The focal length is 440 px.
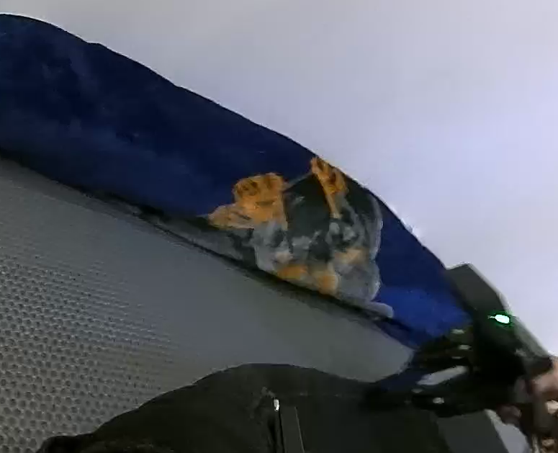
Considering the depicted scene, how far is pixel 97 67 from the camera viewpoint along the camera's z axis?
290 mm

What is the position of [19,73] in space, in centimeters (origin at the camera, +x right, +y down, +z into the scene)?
(-17.4, -11.3, 25.5)

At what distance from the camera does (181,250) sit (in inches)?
14.75

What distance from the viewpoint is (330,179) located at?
17.08 inches

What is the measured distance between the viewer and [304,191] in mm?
410

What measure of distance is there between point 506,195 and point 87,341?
2.004 feet

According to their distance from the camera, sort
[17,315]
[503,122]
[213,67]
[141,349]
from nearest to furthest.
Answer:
[17,315] < [141,349] < [213,67] < [503,122]

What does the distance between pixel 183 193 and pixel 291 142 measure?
0.401 ft

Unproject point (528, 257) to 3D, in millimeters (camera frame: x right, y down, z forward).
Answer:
(467, 41, 734)

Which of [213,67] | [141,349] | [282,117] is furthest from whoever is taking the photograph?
[282,117]

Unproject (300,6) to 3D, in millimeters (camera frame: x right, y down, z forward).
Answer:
(23, -211, 385)

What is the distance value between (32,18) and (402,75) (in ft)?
1.203

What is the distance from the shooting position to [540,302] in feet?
2.806

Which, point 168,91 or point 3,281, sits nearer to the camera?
point 3,281

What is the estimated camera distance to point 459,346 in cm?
40.2

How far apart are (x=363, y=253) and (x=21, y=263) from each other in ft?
1.102

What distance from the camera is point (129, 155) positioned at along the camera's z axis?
31.2 cm

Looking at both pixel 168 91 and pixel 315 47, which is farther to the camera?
pixel 315 47

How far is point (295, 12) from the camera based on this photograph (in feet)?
1.272

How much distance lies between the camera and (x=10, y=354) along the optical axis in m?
0.194

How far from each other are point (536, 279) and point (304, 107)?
640 mm

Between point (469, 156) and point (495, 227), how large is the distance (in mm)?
167
